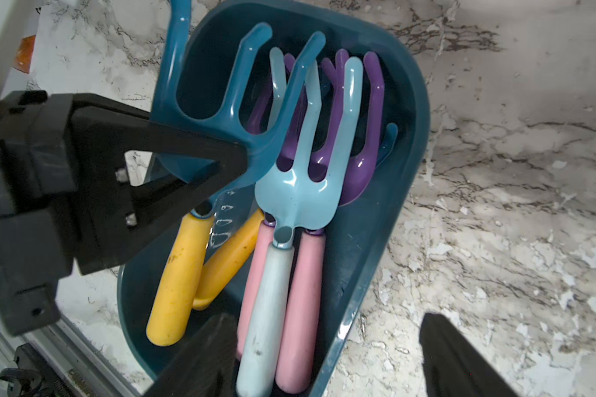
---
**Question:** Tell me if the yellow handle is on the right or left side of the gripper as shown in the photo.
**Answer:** left

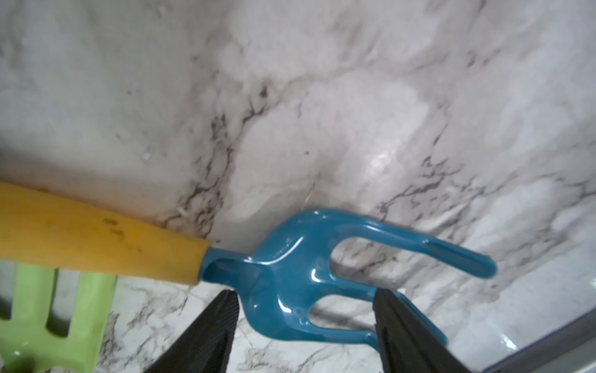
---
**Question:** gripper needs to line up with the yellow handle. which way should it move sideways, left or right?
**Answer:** left

